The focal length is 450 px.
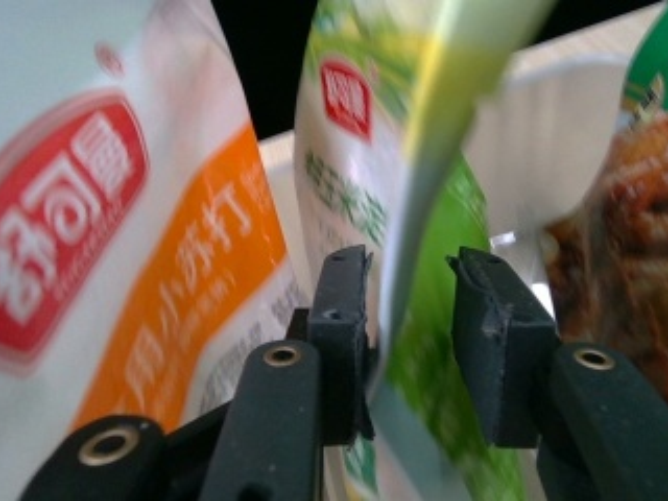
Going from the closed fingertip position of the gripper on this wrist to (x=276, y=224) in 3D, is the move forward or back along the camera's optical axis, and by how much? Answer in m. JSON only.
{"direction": "forward", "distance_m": 0.022}

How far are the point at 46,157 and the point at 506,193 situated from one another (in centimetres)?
20.3

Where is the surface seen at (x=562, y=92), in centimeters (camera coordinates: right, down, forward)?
(9.9, -6.8, 18.8)

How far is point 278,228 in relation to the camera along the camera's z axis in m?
0.134

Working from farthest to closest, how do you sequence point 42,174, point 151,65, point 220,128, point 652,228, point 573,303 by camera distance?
point 573,303 → point 652,228 → point 220,128 → point 151,65 → point 42,174

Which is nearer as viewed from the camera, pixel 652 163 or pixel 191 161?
pixel 191 161

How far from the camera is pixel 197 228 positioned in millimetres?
113

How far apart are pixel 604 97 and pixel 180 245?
7.25 inches

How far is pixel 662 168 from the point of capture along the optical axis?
144mm

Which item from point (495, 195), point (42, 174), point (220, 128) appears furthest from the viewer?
point (495, 195)

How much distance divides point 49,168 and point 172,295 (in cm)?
4.4

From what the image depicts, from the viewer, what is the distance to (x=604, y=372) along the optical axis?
0.062 meters

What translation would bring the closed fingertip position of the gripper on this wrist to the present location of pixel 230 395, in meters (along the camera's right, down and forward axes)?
(-0.046, 0.032, 0.017)

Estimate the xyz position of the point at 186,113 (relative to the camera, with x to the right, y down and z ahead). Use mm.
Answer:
(-33, -31, 104)

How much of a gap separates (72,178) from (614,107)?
20.7cm

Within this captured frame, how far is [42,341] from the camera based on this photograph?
0.208 feet

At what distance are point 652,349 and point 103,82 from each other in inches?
6.12

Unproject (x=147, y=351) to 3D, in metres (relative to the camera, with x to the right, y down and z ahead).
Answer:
(-0.037, 0.020, 0.093)

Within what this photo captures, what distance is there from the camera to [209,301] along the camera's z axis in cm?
11.8

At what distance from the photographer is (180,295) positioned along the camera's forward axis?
0.107 meters

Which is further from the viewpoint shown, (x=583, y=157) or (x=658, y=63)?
(x=583, y=157)

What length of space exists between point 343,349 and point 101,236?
1.67 inches

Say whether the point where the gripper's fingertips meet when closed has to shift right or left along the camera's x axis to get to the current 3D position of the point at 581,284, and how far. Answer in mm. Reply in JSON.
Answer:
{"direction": "right", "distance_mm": 93}

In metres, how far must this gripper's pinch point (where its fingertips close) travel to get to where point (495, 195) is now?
0.134

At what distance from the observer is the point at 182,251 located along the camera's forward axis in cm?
10.7

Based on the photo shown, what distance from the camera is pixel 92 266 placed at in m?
0.073

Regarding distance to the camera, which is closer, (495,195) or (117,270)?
(117,270)
